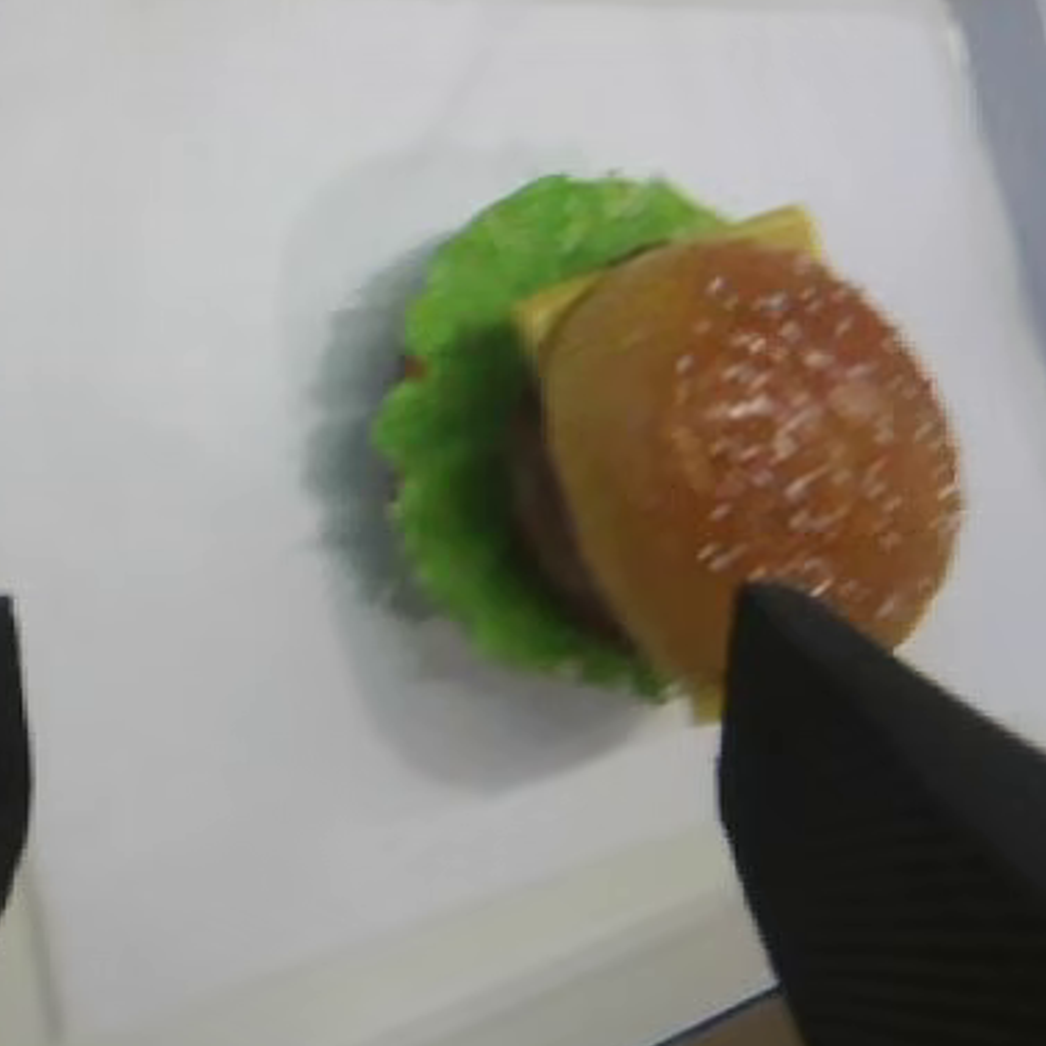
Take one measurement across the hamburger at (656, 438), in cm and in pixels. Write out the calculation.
True size ≈ 11.1 cm
Opposite edges: (394, 386), (957, 499)
Size in pixels = √((957 − 394)² + (499 − 386)²) = 574 px
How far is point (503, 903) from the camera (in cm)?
28.9
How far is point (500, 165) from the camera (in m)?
0.313
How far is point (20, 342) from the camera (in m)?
0.257
